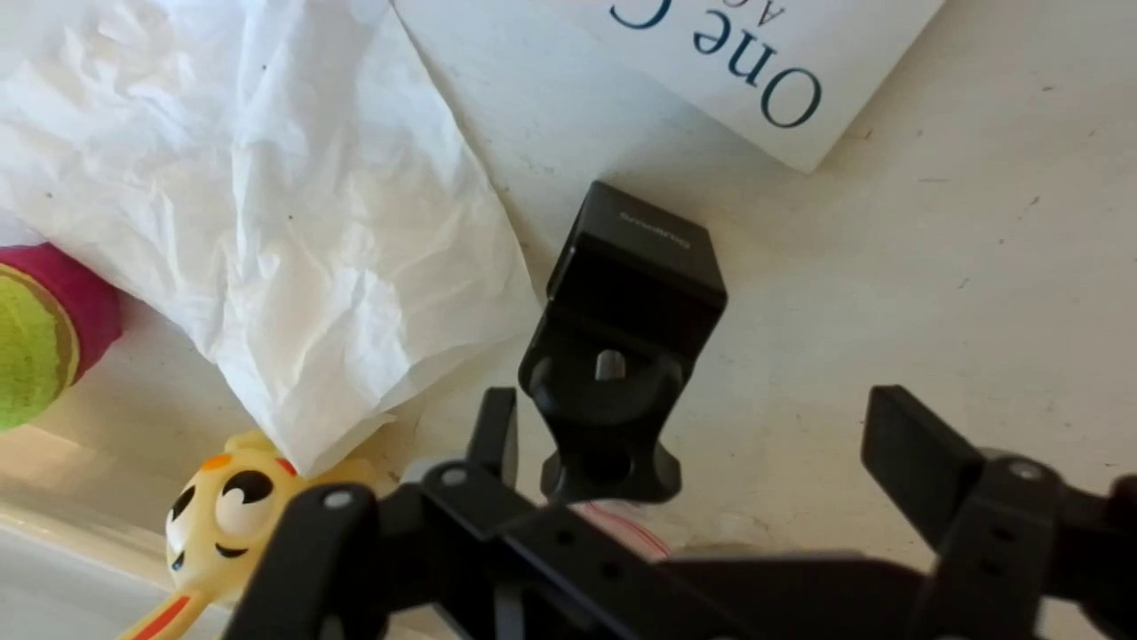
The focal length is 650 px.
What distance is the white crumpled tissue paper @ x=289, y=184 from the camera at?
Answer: About 235 mm.
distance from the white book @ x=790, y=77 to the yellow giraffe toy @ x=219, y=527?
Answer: About 233 mm.
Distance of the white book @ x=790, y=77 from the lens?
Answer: About 206 mm.
